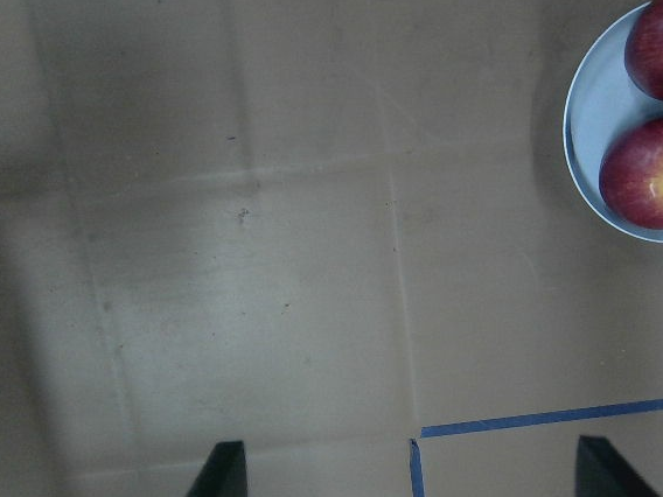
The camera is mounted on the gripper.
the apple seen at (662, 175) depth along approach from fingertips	0.216 meters.
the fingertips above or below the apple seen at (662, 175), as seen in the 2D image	Below.
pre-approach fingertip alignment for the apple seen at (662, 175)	Right: 0.184 meters, up: 0.092 meters.
